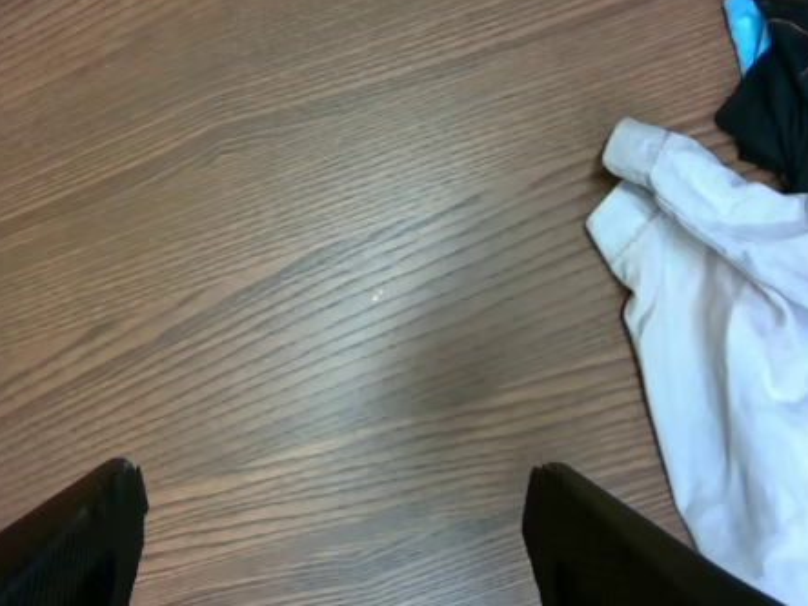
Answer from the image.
What's the remaining forward stroke to the white garment at 776,370 in m?
=> 0.197m
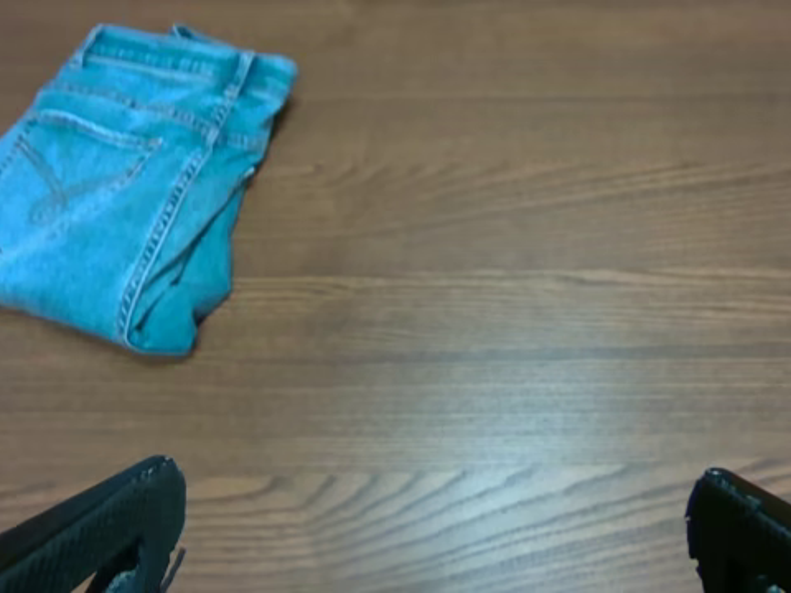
What's the remaining forward stroke to the jeans at 112,190 in m?
=> 0.354m
